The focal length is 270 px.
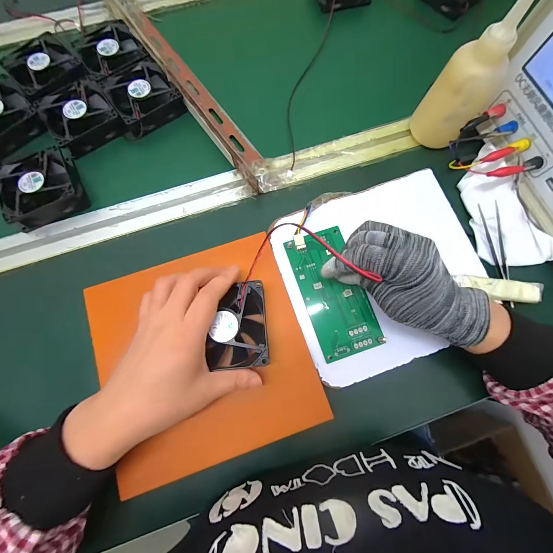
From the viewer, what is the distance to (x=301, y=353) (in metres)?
0.270

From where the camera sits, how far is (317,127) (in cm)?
53.7

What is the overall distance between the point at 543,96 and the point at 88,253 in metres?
0.705

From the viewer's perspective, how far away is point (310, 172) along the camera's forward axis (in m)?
0.348

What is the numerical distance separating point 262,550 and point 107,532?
0.170 m

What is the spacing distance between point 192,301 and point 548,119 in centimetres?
39.4

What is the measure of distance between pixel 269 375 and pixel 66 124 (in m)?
0.386

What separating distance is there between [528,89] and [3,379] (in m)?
0.740

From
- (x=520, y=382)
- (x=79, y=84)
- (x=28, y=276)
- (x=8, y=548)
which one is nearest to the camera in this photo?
(x=8, y=548)

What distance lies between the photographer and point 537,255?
0.994 feet

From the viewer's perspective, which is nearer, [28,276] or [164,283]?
[164,283]

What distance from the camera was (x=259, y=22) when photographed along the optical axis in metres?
0.452

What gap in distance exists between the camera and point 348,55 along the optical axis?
0.467 metres

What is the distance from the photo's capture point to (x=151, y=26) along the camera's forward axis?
1.337ft

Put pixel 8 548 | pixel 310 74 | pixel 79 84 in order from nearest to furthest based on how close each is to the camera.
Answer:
pixel 8 548 < pixel 79 84 < pixel 310 74

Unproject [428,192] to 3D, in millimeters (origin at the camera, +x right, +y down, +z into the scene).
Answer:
(179, -99, 322)

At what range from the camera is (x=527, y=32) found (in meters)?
0.272

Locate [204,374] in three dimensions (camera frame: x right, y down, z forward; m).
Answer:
(-0.060, 0.082, 0.227)

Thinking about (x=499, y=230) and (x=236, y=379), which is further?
(x=499, y=230)

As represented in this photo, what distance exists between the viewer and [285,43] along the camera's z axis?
0.475 metres

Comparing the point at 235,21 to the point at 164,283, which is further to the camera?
the point at 235,21

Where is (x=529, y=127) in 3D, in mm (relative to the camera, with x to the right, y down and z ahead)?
(273, -160, 296)

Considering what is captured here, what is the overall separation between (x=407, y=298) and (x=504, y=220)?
0.193 meters
